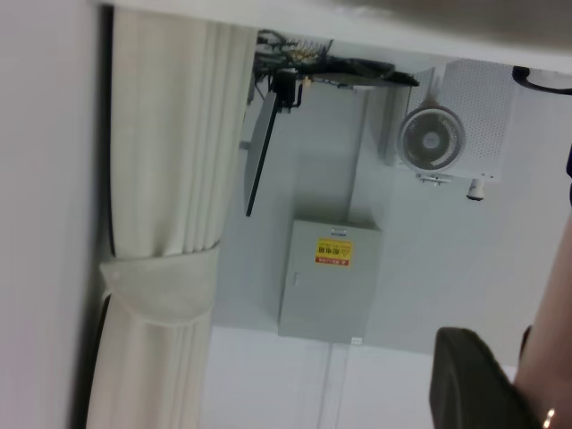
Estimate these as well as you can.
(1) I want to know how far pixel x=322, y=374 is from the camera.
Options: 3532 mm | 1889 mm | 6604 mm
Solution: 3532 mm
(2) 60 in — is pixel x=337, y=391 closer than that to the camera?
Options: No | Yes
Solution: No
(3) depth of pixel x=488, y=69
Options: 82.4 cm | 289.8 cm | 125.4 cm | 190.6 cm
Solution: 289.8 cm
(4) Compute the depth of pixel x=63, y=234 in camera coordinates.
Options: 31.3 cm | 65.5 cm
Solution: 65.5 cm
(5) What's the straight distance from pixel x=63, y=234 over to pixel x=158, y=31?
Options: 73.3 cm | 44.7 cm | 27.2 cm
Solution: 27.2 cm
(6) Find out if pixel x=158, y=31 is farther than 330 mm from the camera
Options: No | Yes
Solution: Yes
